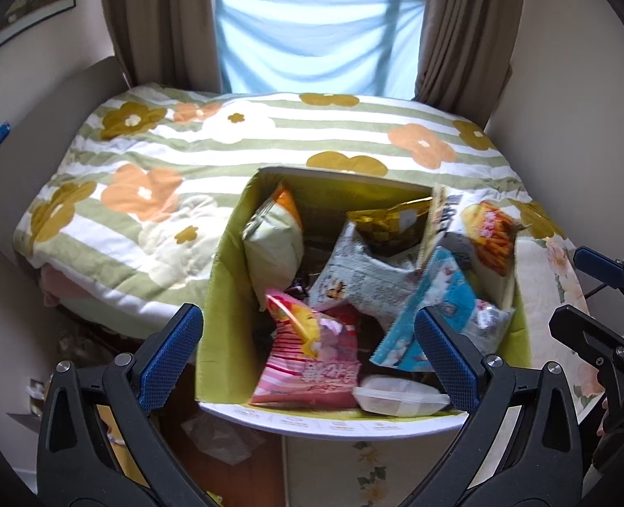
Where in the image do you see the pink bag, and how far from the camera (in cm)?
[310, 369], 20.4 cm

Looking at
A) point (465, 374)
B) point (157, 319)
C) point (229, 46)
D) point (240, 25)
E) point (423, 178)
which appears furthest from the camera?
point (229, 46)

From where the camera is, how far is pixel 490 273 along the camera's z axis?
20.3cm

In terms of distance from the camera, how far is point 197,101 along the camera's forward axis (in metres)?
0.974

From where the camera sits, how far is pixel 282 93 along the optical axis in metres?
0.976

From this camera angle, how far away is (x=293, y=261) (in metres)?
0.274

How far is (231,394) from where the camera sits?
17.6 cm

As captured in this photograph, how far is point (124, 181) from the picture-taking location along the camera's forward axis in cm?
57.1

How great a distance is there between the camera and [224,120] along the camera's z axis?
2.715 ft

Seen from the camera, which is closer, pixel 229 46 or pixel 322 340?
pixel 322 340

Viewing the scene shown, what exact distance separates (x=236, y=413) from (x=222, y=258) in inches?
5.25

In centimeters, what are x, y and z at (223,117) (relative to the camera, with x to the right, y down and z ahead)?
(-34.4, -52.2, 83.4)

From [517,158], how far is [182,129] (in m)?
1.585

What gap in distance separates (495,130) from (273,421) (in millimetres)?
1616

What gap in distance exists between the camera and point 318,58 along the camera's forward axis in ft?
3.454

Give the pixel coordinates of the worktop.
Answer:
(563, 280)

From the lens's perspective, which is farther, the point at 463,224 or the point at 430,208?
the point at 430,208

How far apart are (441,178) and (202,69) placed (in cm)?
126.1

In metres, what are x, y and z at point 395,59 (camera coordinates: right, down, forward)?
(0.476, -1.075, 1.041)
